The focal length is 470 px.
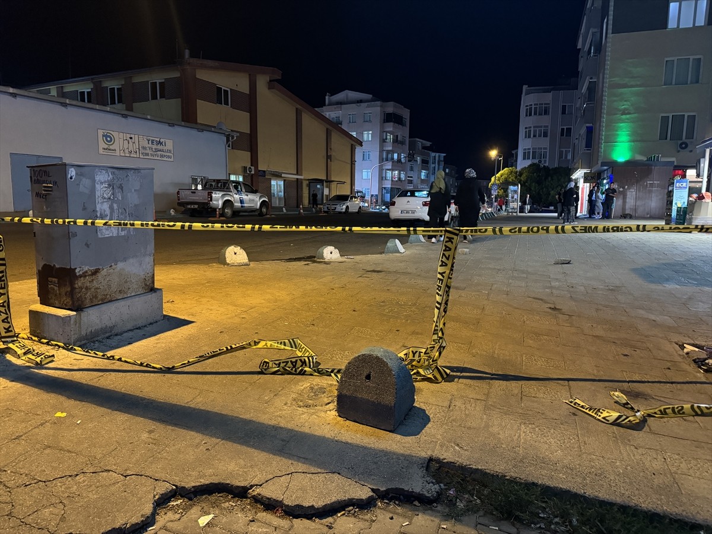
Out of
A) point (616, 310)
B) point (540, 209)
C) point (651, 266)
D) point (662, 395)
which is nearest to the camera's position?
point (662, 395)

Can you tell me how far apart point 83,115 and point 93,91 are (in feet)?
47.5

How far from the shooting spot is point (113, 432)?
2.97 metres

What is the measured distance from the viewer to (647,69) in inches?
1131

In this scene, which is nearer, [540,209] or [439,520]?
[439,520]

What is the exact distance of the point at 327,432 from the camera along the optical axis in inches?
118

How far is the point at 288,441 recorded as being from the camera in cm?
289

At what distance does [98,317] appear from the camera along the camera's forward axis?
14.9ft

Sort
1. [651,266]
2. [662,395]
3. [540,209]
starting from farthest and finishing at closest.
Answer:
[540,209] > [651,266] > [662,395]

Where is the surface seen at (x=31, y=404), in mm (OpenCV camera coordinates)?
(-2284, 970, 3322)

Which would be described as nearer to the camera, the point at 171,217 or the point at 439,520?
the point at 439,520

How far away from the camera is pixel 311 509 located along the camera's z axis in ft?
7.59

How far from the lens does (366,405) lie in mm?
3109

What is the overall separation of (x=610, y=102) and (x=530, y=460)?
3283 centimetres

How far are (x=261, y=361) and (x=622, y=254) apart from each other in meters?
10.4

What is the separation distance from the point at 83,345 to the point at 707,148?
26.1 metres

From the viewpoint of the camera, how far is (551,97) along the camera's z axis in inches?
2516

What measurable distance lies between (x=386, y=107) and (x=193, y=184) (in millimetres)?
47155

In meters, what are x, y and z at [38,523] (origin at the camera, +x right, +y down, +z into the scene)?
(-1.47, 1.19, 2.18)

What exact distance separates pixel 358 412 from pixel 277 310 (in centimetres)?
295

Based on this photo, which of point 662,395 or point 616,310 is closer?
point 662,395

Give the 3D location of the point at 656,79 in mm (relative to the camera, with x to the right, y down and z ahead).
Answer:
(18244, -11400, 28688)

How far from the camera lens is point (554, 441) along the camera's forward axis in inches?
116
